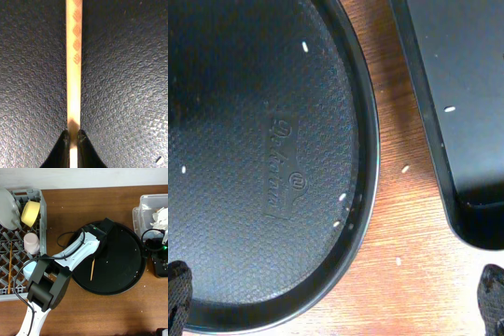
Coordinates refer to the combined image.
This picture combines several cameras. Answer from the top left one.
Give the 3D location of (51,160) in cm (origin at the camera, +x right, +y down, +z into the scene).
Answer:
(-1.3, 3.1, 6.0)

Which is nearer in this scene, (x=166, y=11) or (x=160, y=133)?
(x=166, y=11)

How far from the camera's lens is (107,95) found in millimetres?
95

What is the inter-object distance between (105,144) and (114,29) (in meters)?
0.075

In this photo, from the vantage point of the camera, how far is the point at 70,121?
95 millimetres

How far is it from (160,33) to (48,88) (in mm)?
71

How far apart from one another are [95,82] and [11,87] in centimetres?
5.1

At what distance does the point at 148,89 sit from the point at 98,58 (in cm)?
3.7

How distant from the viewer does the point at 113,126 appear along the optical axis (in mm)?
101

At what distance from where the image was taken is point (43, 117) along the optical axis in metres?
0.097

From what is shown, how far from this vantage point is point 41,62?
87mm

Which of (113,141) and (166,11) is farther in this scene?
(113,141)

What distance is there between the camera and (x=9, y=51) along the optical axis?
0.276 ft

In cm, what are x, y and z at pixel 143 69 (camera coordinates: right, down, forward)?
(3.5, -0.9, 9.1)

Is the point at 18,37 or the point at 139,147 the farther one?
the point at 139,147

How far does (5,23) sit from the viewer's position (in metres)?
0.080

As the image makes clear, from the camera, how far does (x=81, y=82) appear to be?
92mm

